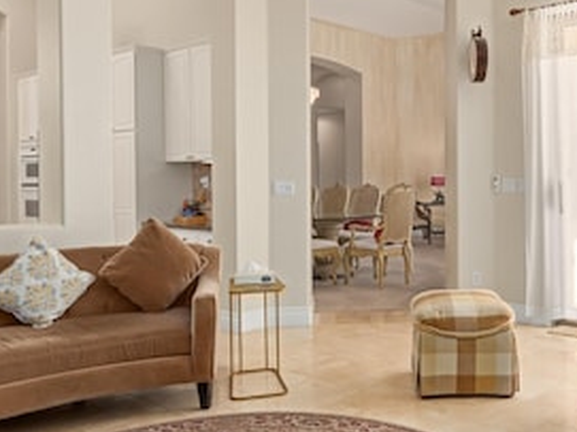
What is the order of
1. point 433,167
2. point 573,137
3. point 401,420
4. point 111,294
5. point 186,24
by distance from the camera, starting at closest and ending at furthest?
point 401,420 < point 111,294 < point 573,137 < point 186,24 < point 433,167

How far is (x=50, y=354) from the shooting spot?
10.8 ft

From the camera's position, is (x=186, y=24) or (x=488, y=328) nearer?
(x=488, y=328)

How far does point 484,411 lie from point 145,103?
4.37m

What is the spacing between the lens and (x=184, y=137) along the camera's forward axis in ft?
20.4

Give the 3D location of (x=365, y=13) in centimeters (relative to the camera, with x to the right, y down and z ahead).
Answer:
(118, -304, 988)

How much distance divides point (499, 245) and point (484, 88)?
128 cm

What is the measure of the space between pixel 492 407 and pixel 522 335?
155 cm

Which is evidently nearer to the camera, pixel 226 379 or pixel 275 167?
pixel 226 379

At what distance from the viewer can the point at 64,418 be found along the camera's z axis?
11.9ft

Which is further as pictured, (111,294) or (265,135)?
(265,135)

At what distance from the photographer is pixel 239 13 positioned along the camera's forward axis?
16.5ft

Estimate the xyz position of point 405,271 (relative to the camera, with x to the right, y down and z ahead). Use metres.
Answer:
(1.34, 0.61, 7.44)

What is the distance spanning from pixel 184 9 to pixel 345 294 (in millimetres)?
3143

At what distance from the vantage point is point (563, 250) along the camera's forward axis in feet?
15.8

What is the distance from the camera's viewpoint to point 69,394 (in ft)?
11.0

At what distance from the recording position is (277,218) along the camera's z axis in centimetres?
527

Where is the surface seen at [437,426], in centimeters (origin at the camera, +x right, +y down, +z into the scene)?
(71, 99, 314)

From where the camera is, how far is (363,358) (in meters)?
4.33

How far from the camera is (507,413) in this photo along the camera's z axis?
323cm

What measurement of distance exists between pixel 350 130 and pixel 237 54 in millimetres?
6247

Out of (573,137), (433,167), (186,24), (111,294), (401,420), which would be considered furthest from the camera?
(433,167)

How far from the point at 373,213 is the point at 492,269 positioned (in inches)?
132
